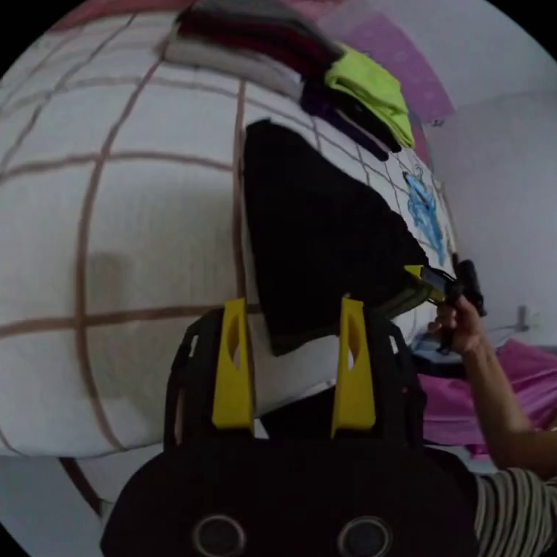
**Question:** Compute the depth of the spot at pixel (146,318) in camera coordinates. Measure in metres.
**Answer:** ~0.189 m.

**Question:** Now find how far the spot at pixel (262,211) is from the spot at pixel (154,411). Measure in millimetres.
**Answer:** ~281 mm.

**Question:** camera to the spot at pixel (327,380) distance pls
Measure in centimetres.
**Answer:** ~33.0 cm.

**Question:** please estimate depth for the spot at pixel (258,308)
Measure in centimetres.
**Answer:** ~26.7 cm.

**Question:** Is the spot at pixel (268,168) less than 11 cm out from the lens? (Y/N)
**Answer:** N.

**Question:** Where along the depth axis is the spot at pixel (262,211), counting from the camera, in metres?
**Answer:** ~0.274 m.

